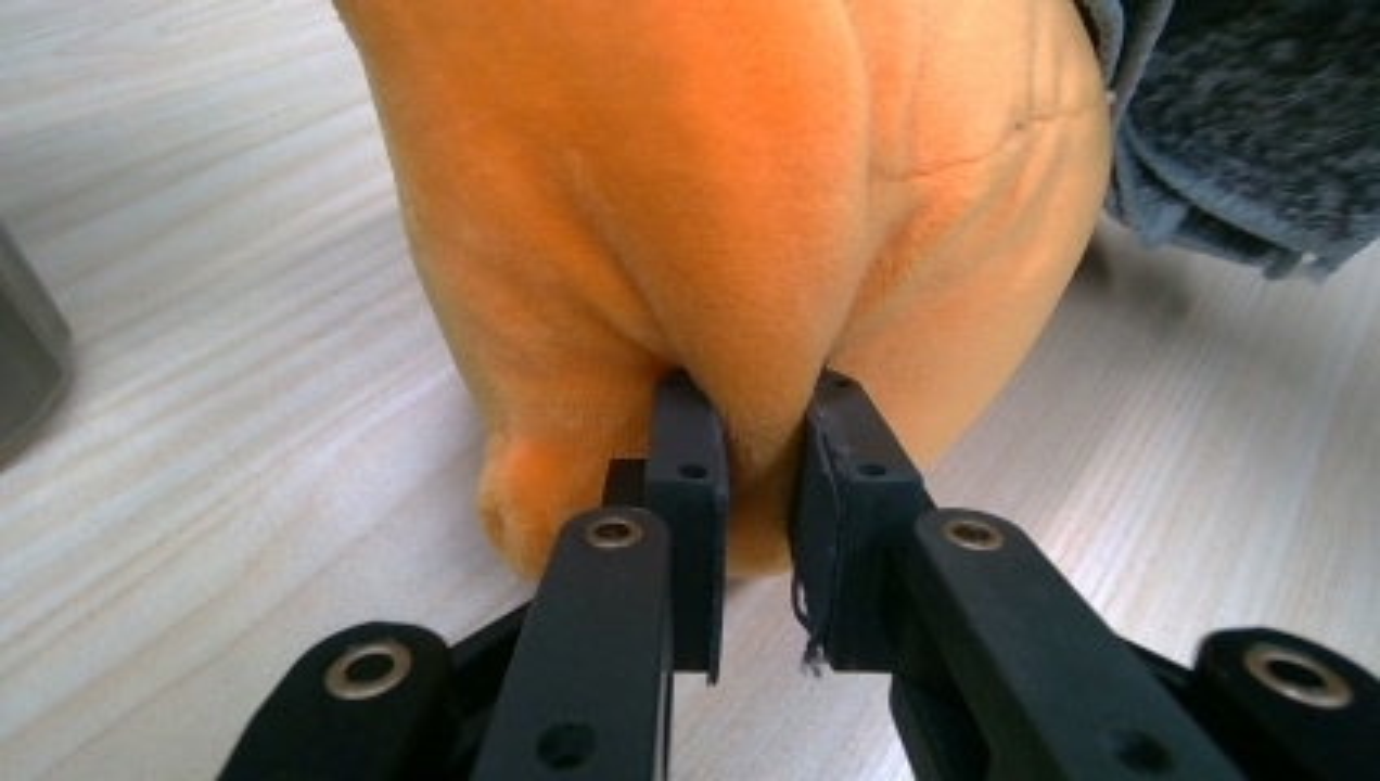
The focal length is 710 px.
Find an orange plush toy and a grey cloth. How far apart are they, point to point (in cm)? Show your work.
Orange plush toy: pixel (753, 190), depth ≈ 8.8 cm
Grey cloth: pixel (1244, 76), depth ≈ 14.7 cm
Gap across the image ≈ 11.6 cm
Depth gap = 14.7 - 8.8 = 5.9 cm
Straight-line distance = sqrt(gap across the image^2 + depth gap^2) = sqrt(11.6^2 + 5.9^2) = 13.0 cm
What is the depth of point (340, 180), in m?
0.19
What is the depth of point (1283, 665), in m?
0.06
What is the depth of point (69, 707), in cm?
11.0
